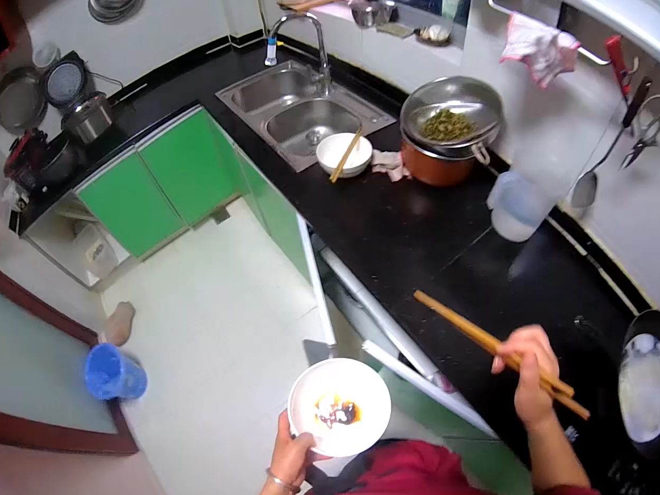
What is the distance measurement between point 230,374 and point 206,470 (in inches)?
18.35

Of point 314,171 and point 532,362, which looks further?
point 314,171

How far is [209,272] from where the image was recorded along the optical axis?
65.59 inches

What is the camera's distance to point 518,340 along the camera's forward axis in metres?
0.29

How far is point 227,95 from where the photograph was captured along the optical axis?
4.022 ft

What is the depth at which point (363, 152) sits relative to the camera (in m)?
0.89

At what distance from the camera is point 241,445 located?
1129 mm

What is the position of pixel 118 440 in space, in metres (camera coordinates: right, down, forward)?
(-1.008, 0.902, 1.080)

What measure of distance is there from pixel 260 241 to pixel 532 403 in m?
1.63

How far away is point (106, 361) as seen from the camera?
1142 mm

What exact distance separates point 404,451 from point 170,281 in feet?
5.02

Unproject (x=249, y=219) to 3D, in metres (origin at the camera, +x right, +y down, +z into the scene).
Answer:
(-0.461, -0.159, 1.815)

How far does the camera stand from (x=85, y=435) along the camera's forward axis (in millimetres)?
973

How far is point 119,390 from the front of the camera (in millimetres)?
1103

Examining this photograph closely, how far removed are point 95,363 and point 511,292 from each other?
1.62 m

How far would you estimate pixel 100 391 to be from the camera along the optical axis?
3.498 ft

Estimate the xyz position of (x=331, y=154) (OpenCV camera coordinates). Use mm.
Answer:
(3, -253, 859)

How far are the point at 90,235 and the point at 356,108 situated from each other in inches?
62.03

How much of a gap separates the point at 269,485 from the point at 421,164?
81.5 cm

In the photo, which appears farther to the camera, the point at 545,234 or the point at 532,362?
the point at 545,234
